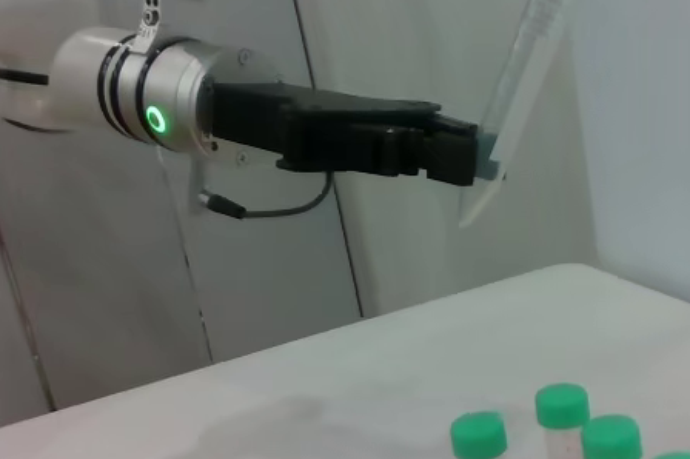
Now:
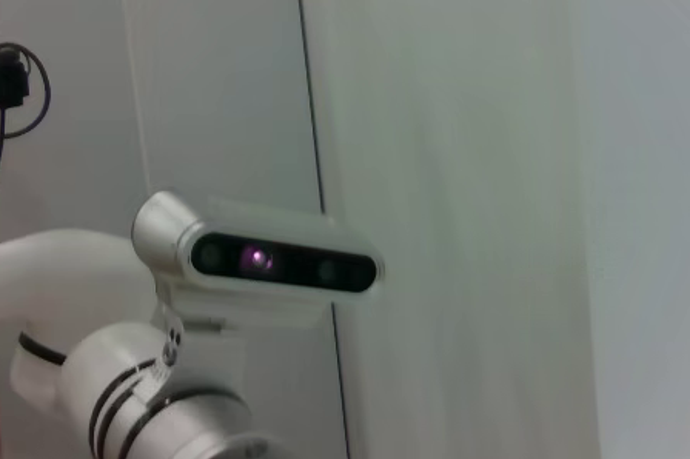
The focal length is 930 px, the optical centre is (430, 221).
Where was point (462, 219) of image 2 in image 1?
[445, 29]
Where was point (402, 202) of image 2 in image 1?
[384, 21]
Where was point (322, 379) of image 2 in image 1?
[322, 210]
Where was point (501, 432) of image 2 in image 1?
[497, 230]
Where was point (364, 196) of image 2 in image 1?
[345, 21]
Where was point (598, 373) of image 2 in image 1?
[584, 145]
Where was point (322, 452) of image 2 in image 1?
[329, 278]
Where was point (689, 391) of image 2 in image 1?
[669, 145]
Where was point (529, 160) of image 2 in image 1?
out of view
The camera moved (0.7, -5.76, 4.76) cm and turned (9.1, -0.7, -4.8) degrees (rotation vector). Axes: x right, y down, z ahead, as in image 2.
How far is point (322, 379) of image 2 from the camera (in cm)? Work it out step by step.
Match in image 1: (322, 210)
Lens distortion: small
Corrected for the turn = (322, 210) rotated by (-9.1, 0.7, 4.8) degrees = (328, 350)
Parallax in y = 350 - 379 = -29 px
Pixels from centre = 350 - 221 = 129 px
Depth = (focal length * move down - pixels from centre * move ahead) / parallax = (930 * (-5.76) - 129 * 4.76) / (-29) = (-5356.8 - 614.04) / (-29) = -5970.84 / (-29) = 205.9 cm
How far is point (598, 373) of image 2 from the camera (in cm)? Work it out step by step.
Match in image 1: (584, 145)
Lens distortion: small
Corrected for the turn = (584, 145) rotated by (-9.1, 0.7, 4.8) degrees = (595, 307)
Parallax in y = 307 - 373 = -66 px
Pixels from centre = 307 - 221 = 86 px
Depth = (focal length * move down - pixels from centre * move ahead) / parallax = (930 * (-5.76) - 86 * 4.76) / (-66) = (-5356.8 - 409.36) / (-66) = -5766.16 / (-66) = 87.4 cm
